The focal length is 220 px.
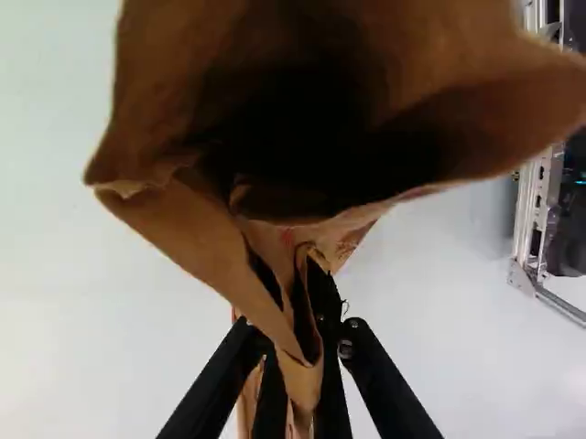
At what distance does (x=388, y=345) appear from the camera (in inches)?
19.92

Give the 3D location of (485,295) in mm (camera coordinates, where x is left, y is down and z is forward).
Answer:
(-409, 149, 477)

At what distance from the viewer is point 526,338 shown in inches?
20.68

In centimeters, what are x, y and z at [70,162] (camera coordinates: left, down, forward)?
(38.1, -11.0, 35.5)

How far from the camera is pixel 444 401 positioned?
0.581m

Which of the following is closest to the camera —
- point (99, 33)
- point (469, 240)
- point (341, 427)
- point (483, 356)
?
point (341, 427)

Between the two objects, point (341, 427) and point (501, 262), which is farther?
point (501, 262)

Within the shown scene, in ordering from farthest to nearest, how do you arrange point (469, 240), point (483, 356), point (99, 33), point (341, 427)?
point (483, 356)
point (469, 240)
point (99, 33)
point (341, 427)

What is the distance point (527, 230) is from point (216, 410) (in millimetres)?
570

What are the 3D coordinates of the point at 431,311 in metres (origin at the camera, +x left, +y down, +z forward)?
(-0.290, 0.183, 0.482)

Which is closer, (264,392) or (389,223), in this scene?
(264,392)

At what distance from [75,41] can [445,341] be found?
888 mm

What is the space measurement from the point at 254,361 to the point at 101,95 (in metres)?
0.445

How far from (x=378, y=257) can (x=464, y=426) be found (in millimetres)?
657

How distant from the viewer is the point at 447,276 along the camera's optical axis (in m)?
0.455

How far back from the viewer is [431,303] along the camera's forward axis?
475 millimetres

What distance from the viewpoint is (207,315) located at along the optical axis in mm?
458

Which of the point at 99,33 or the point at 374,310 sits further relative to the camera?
the point at 374,310

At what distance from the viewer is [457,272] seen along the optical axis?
453mm

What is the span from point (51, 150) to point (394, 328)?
2.387ft

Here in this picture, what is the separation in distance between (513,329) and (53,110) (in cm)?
101.5

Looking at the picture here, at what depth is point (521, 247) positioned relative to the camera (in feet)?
1.399

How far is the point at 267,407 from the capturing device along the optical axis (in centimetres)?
8.4
